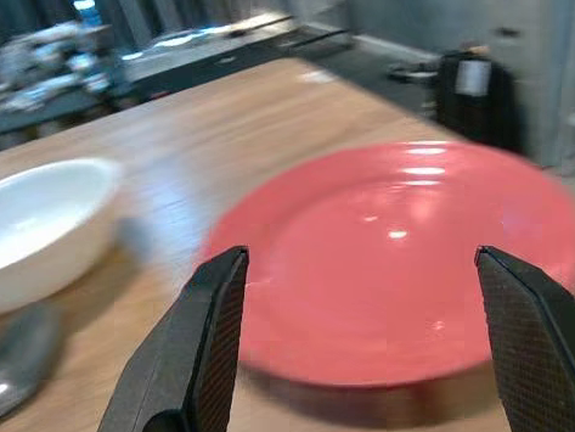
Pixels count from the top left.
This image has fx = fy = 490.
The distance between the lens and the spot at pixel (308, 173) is 0.34 m.
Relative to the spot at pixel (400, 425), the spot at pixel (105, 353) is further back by 0.08 m.
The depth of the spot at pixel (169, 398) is 0.07 m.
